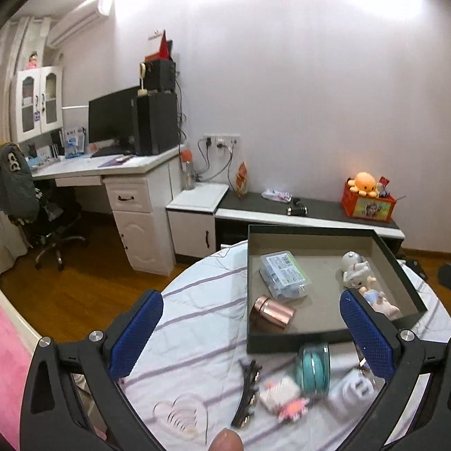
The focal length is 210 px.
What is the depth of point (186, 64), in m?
1.06
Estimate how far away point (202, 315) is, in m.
0.29
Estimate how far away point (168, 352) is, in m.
0.23
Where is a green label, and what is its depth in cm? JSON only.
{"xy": [284, 278], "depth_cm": 32.7}
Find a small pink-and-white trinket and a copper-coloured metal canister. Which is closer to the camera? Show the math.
Small pink-and-white trinket: at (282, 396), depth ~ 17.8 cm
Copper-coloured metal canister: at (272, 312), depth ~ 26.1 cm
Comparison: 17.8 < 26.1
Answer: small pink-and-white trinket
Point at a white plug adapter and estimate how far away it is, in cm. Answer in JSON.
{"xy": [350, 394], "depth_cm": 16.1}
